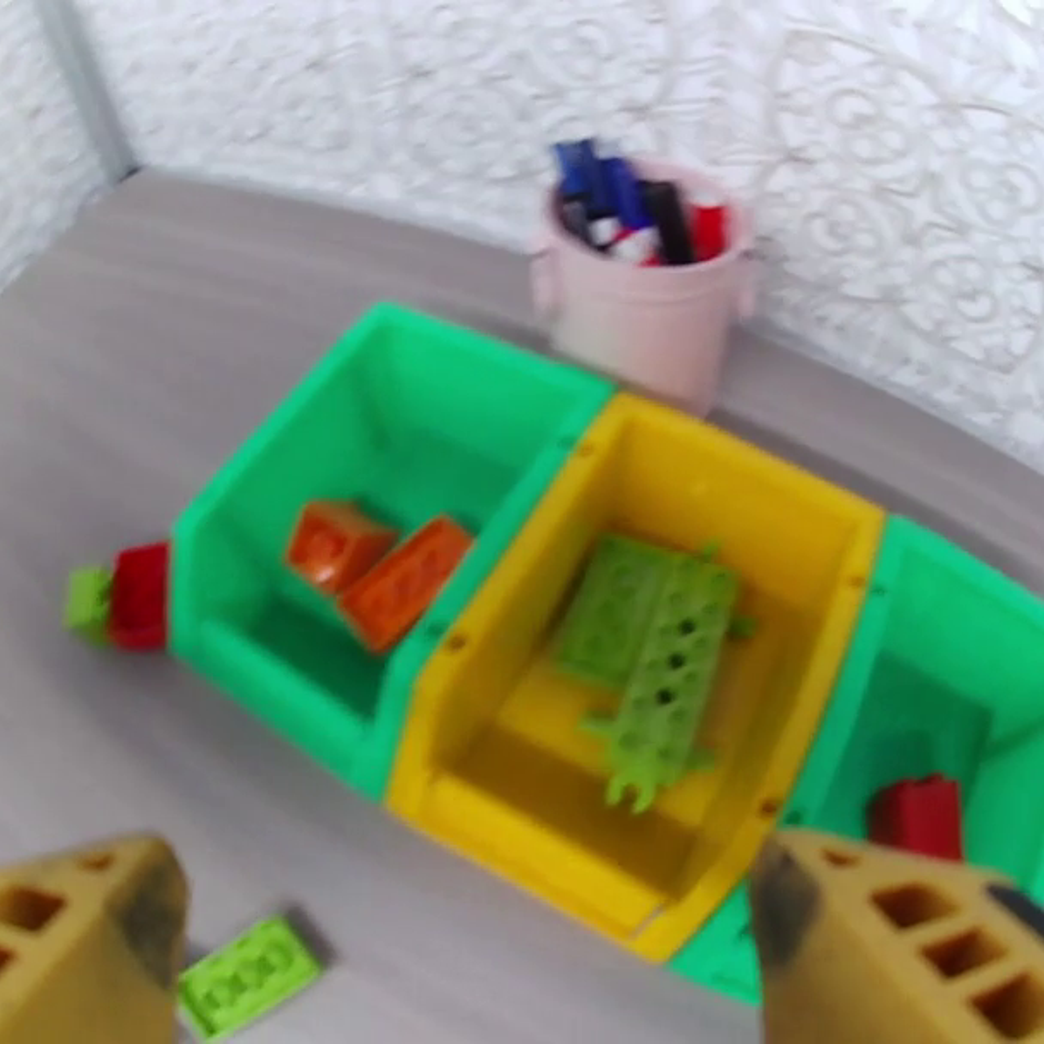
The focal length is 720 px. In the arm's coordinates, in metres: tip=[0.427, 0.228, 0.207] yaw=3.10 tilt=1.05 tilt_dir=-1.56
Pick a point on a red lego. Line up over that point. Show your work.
Red lego: at (917, 813)
Going straight down, the gripper lands at: (535, 914)
Offset right in the picture: about 0.153 m
Offset up in the picture: about 0.016 m
Picture right, in the arm's axes = (cos(yaw), sin(yaw)) = (cos(3.10), sin(3.10)) = (-0.999, 0.042)
Picture up, in the arm's axes = (-sin(yaw), cos(yaw)) = (-0.042, -0.999)
Move = offset right * picture right + offset up * picture up = 0.153 * (-0.999, 0.042) + 0.016 * (-0.042, -0.999) = (-0.154, -0.010) m
New position = tip + move = (0.427, 0.228) + (-0.154, -0.010) = (0.273, 0.218) m
Distance to move = sqrt((-0.154)^2 + (-0.010)^2) = 0.154 m
Already lined up (within 0.02 m)? 0.154 >= 0.02, so no
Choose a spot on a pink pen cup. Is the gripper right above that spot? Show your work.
Pink pen cup: at (649, 328)
Going straight down, the gripper lands at: (535, 914)
Offset right in the picture: about 0.063 m
Offset up in the picture: about 0.220 m
Picture right, in the arm's axes = (cos(yaw), sin(yaw)) = (cos(3.10), sin(3.10)) = (-0.999, 0.042)
Picture up, in the arm's axes = (-sin(yaw), cos(yaw)) = (-0.042, -0.999)
Move = offset right * picture right + offset up * picture up = 0.063 * (-0.999, 0.042) + 0.220 * (-0.042, -0.999) = (-0.072, -0.217) m
New position = tip + move = (0.427, 0.228) + (-0.072, -0.217) = (0.355, 0.011) m
Distance to move = sqrt((-0.072)^2 + (-0.217)^2) = 0.229 m
Lined up (within 0.02 m)? 0.229 >= 0.02, so no
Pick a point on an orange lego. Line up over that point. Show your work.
Orange lego: at (392, 596)
Going straight down, the gripper lands at: (535, 914)
Offset right in the picture: about -0.058 m
Offset up in the picture: about 0.140 m
Picture right, in the arm's axes = (cos(yaw), sin(yaw)) = (cos(3.10), sin(3.10)) = (-0.999, 0.042)
Picture up, in the arm's axes = (-sin(yaw), cos(yaw)) = (-0.042, -0.999)
Move = offset right * picture right + offset up * picture up = -0.058 * (-0.999, 0.042) + 0.140 * (-0.042, -0.999) = (0.052, -0.142) m
New position = tip + move = (0.427, 0.228) + (0.052, -0.142) = (0.479, 0.086) m
Distance to move = sqrt(0.052^2 + (-0.142)^2) = 0.151 m
Already lined up (within 0.02 m)? 0.151 >= 0.02, so no
